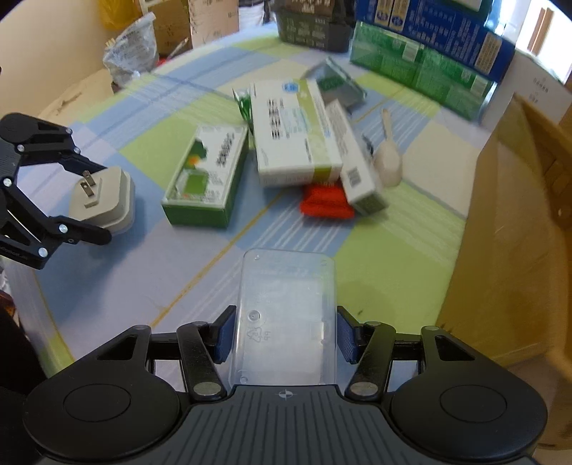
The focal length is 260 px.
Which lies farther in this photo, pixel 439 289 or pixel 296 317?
pixel 439 289

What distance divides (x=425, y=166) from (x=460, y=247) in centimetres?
11.1

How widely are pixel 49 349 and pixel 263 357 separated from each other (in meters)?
0.189

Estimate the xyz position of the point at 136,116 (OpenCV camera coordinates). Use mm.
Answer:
(-184, -186, 307)

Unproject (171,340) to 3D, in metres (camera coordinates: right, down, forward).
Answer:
(-0.033, 0.031, 0.085)

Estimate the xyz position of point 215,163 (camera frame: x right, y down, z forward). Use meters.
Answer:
(-0.047, -0.077, 0.227)

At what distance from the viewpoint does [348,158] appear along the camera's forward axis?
223 millimetres

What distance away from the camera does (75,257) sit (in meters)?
0.197

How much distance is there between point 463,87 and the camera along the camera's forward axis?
0.291 m

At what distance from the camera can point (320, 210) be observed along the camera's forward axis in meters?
0.222

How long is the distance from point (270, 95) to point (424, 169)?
0.637 feet

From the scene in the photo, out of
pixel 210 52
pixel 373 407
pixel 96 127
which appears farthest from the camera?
pixel 210 52

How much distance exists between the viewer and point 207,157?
0.231 m

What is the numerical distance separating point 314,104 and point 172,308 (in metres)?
0.233

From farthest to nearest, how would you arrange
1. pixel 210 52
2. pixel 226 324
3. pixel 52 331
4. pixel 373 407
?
pixel 210 52
pixel 52 331
pixel 226 324
pixel 373 407

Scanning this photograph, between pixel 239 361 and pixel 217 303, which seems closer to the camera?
pixel 239 361

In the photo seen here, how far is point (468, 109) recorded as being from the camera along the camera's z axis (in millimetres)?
309

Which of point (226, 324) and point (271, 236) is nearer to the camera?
point (226, 324)

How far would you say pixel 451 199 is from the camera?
0.249 meters

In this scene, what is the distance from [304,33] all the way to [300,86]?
1.050 feet

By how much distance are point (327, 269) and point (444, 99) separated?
0.442 meters

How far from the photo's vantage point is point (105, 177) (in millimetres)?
199

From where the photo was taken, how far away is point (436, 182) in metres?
0.259
